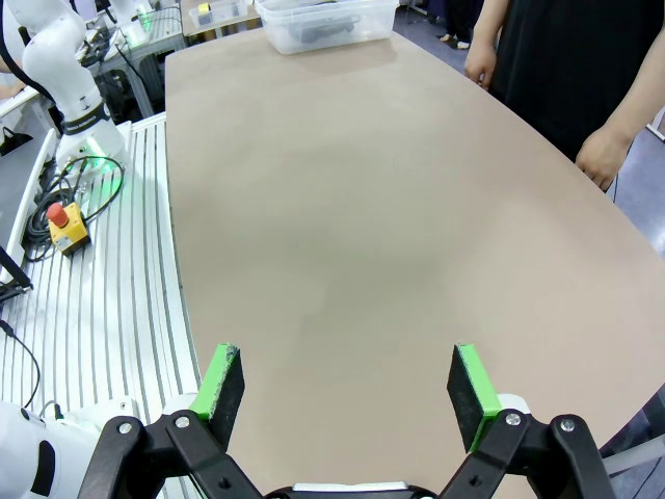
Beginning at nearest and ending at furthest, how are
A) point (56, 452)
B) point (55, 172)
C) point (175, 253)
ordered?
1. point (56, 452)
2. point (175, 253)
3. point (55, 172)

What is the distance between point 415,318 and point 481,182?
23.6 cm

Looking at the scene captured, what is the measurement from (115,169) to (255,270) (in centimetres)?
63.9

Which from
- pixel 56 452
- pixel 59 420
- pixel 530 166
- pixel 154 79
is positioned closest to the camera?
pixel 56 452

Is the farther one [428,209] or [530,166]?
[530,166]

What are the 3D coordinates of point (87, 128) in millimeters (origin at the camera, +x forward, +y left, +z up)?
(734, 598, 314)

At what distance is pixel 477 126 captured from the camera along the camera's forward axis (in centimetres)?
56.8

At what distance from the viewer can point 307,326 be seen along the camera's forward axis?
0.369 m

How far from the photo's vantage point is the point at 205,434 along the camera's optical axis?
0.085 meters

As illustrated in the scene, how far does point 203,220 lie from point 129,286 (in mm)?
245

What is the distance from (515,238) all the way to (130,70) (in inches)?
79.98

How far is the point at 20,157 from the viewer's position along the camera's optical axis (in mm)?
824

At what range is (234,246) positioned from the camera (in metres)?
0.437

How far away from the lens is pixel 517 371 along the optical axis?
32.2 cm

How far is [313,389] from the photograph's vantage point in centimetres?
32.8

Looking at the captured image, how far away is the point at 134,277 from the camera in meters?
0.603

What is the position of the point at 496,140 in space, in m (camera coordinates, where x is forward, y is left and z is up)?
(0.543, -0.260, 0.187)

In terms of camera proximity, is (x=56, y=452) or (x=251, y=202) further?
(x=251, y=202)

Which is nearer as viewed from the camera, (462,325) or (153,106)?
(462,325)

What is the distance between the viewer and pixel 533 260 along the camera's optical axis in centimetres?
40.0

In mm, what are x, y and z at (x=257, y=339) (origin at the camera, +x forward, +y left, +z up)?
(363, 77, -81)

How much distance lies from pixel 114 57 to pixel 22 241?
1431 mm

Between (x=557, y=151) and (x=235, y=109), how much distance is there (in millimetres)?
572
